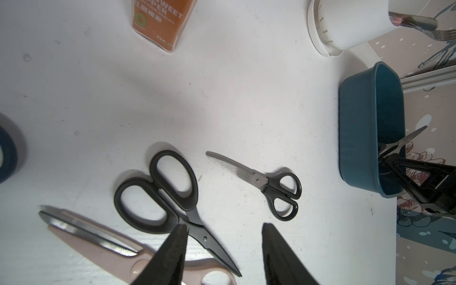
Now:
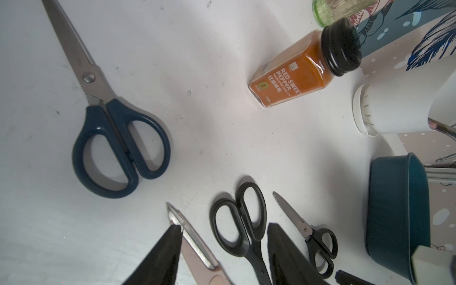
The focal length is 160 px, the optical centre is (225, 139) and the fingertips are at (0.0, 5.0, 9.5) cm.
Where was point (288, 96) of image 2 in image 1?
[176, 25]
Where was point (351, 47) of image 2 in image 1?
out of view
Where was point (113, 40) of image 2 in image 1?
out of view
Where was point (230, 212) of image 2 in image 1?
[144, 190]
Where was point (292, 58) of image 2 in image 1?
out of view
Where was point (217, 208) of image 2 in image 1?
[120, 191]
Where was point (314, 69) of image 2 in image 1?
out of view
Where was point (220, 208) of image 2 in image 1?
[126, 190]
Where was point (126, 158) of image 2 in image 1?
out of view
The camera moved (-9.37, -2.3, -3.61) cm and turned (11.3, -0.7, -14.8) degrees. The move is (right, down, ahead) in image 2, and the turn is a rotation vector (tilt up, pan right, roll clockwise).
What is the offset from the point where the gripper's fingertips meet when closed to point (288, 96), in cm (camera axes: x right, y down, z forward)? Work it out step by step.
Match in image 1: (176, 25)
Lens distortion: small
Without the rotation = (176, 25) rotated by (-11.3, 0.7, 14.8) degrees = (207, 60)
Shift in x = 207 - 288 = -81 px
Pixels from centre = 207 - 225 = -18 px
Depth = (focal length * move right - pixels from centre * move ahead) / shift = (160 * (-9.37) - (-18) * (-3.61)) / (-81) = (-1499.2 - 64.98) / (-81) = -1564.18 / (-81) = 19.3 cm
Right of the camera: about 7.7 cm
Down from the camera: about -4.8 cm
From the fingertips = (right, down, depth) - fingertips = (7.7, -4.8, 19.3) - (0.0, 5.0, 9.5) = (7.7, -9.8, 9.8) cm
If I closed now, would that point be between the fingertips? no
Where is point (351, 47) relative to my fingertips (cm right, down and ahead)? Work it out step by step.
Match in image 1: out of view, so can't triangulate
Depth by eye: about 13.3 cm
Right of the camera: about 10.5 cm
Down from the camera: about -7.2 cm
From the fingertips = (right, down, depth) - fingertips = (10.5, -7.2, 13.3) - (0.0, 5.0, 9.5) = (10.5, -12.2, 3.8) cm
If I closed now, would that point be between the fingertips? no
